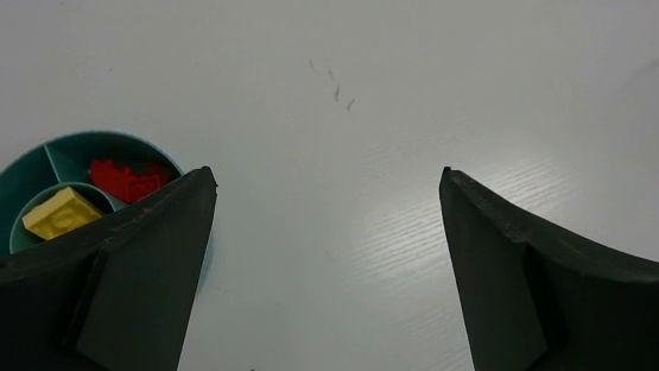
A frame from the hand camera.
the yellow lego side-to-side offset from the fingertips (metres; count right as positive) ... -0.161
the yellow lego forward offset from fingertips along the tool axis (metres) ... 0.057
